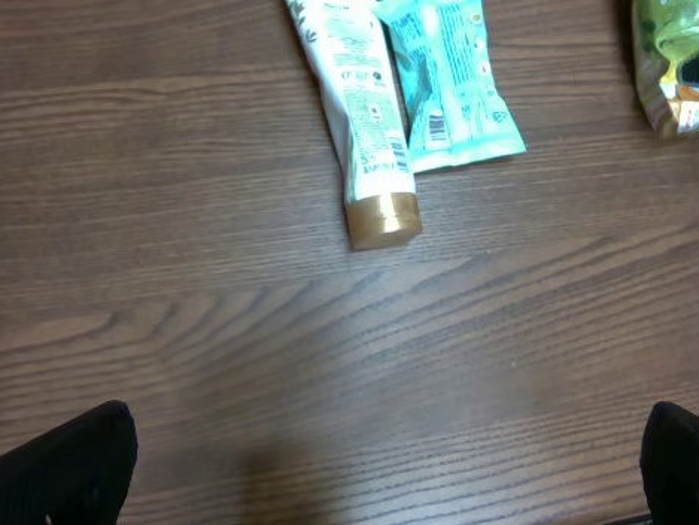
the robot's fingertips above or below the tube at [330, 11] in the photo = below
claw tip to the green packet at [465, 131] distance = 28 centimeters
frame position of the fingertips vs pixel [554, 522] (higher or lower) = higher
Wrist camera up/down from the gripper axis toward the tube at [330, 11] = up
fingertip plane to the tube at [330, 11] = 30 centimeters
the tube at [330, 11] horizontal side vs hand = left
